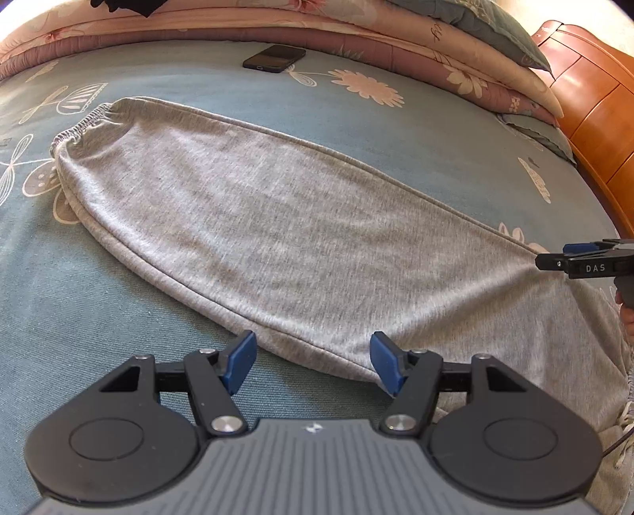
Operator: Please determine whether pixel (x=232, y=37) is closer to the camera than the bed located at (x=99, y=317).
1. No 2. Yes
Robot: 1
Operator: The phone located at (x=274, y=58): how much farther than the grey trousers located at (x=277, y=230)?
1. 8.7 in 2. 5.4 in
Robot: 1
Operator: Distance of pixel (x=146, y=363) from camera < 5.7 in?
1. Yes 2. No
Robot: 1
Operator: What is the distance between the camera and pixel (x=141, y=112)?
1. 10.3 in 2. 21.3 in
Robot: 1
